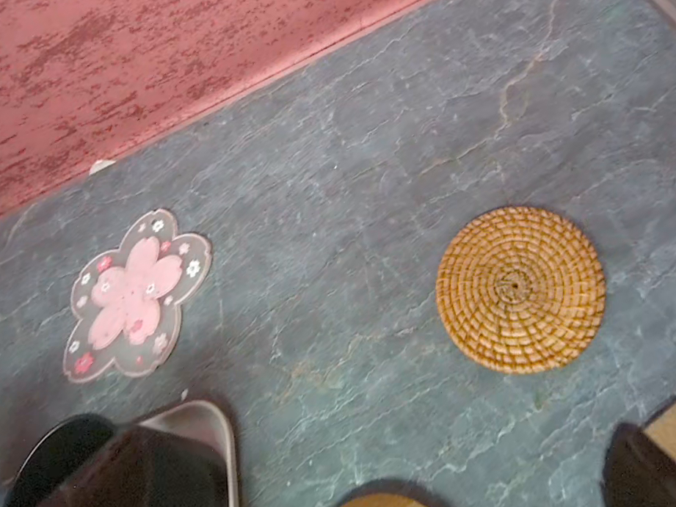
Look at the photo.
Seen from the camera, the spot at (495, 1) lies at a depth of 437 mm.
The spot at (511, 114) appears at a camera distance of 381 mm.
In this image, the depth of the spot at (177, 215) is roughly 493 mm.
